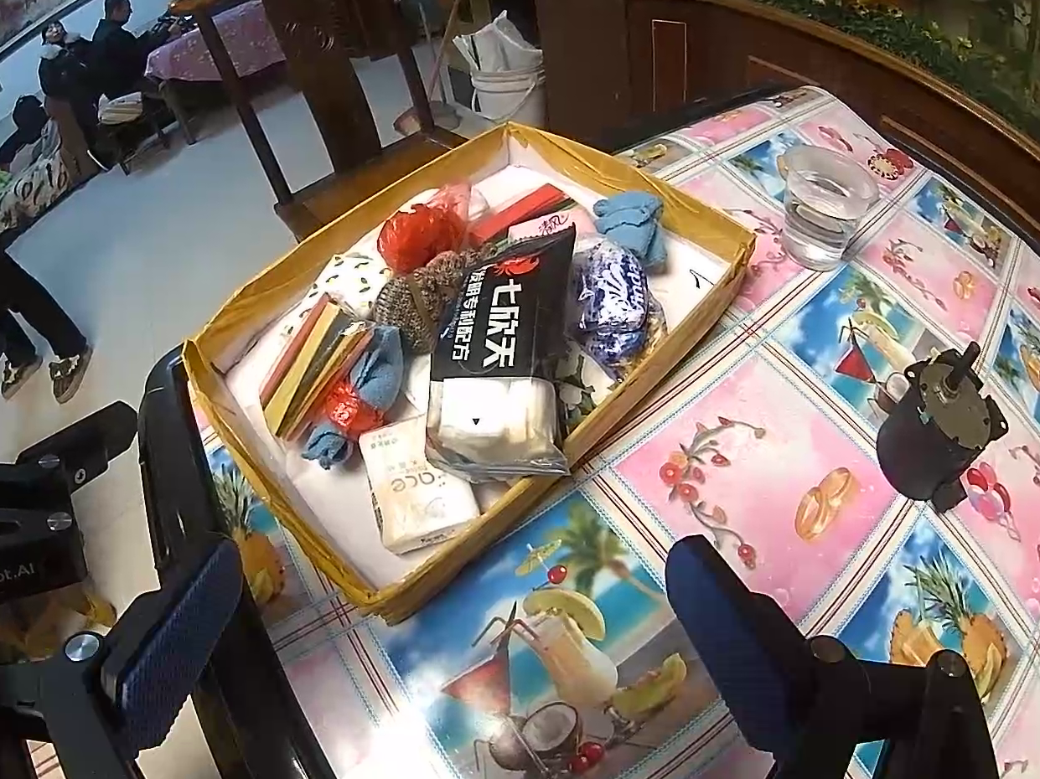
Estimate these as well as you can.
For the black snack bag @ (510, 329), the width is 2.2 inches.
The distance from the camera to the shallow yellow-rimmed box @ (624, 399) is 9.7 inches.
From the viewpoint of this photo, the patterned tablecloth @ (753, 479) is 9.3 inches away.
The camera is separated from the black snack bag @ (510, 329) by 8.8 inches.
